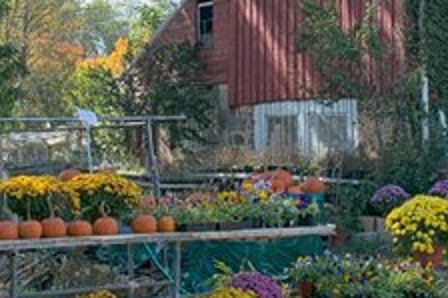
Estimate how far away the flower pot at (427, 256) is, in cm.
1102.3
